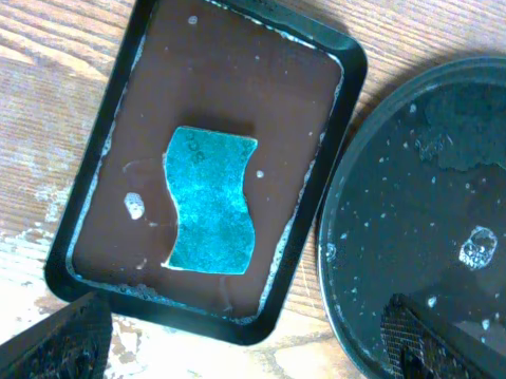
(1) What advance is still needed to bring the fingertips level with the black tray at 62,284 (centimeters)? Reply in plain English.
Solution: About 13.7 centimeters.
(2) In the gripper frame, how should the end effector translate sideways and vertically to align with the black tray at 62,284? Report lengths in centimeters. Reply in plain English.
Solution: Shift 14.4 centimeters left and 11.3 centimeters down.
